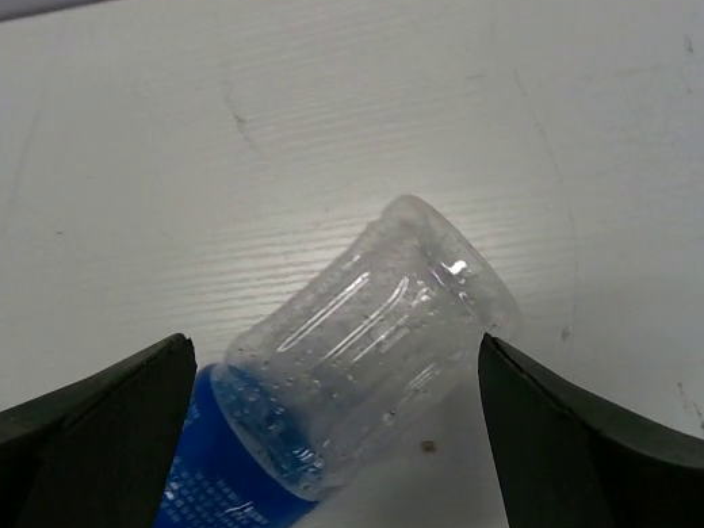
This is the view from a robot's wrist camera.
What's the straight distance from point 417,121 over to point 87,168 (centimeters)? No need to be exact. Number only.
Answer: 15
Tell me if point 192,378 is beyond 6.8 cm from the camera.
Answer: yes
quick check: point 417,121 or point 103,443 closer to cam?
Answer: point 103,443
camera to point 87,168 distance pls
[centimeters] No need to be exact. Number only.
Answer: 24
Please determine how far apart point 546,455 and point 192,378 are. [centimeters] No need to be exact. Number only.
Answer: 10
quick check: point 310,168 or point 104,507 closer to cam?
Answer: point 104,507
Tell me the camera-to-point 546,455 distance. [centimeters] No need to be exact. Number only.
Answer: 10
